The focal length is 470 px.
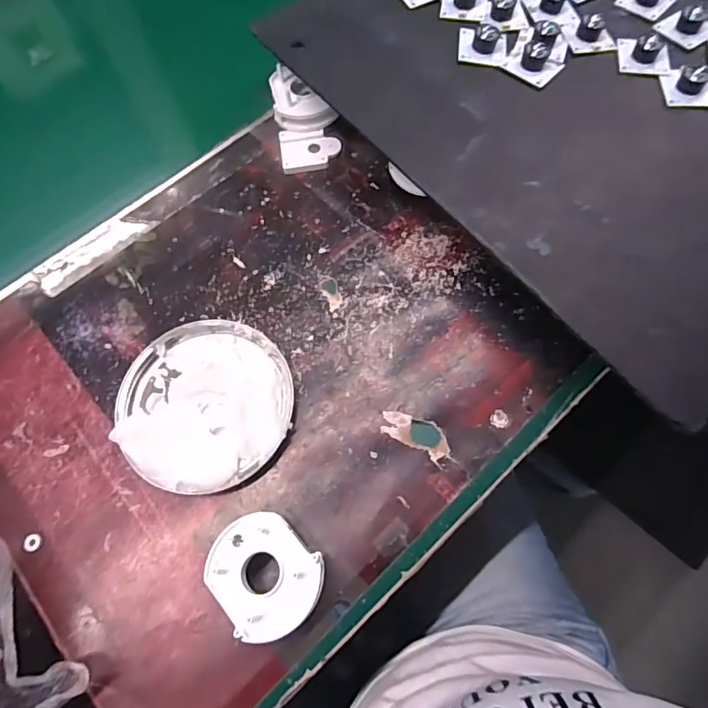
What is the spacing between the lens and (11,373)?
37.7 cm

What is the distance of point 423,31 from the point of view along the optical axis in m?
0.429

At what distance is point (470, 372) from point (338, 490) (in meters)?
0.132

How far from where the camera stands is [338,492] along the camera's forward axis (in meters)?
0.334

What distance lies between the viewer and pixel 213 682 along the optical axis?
296 millimetres

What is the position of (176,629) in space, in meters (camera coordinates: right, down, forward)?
(-0.115, 0.177, 0.307)

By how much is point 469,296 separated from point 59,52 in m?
0.705

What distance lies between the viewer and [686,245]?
339 millimetres

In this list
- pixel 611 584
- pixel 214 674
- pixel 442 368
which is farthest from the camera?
pixel 611 584

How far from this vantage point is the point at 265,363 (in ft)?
1.207

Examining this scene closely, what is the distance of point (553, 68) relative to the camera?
0.408 meters

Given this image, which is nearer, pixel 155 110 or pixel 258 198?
pixel 258 198

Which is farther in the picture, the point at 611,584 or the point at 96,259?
the point at 611,584

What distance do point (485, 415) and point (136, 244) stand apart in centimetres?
32.8

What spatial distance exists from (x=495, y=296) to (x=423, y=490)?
165 millimetres

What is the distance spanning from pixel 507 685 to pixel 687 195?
1.195 feet

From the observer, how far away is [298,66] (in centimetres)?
41.2

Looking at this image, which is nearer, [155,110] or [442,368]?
[442,368]

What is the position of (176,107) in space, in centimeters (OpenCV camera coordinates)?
(-30.1, -42.0, 80.3)

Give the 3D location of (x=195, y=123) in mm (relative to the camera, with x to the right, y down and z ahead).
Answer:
(-278, -405, 829)

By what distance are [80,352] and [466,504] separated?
32.1 cm

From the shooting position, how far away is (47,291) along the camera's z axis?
0.401m

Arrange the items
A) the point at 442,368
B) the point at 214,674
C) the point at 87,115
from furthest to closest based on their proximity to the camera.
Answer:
the point at 87,115, the point at 442,368, the point at 214,674
